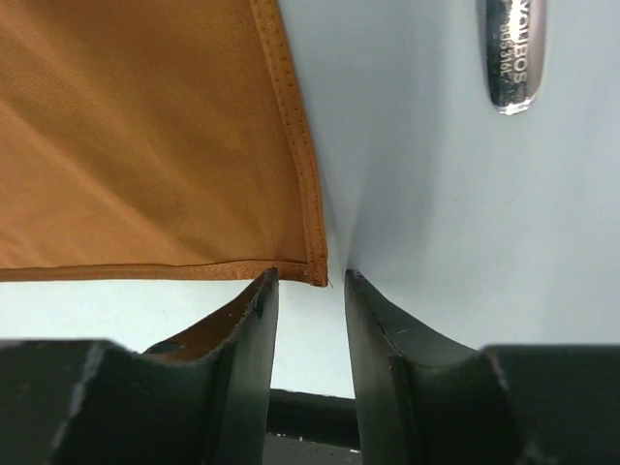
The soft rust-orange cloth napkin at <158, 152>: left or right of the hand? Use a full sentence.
Horizontally, the soft rust-orange cloth napkin at <158, 152> is offset from the gripper to the left.

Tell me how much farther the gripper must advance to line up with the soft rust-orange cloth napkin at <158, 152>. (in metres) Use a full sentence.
Moving straight along its axis, the tool tip reaches the level of the soft rust-orange cloth napkin at <158, 152> after 0.035 m.

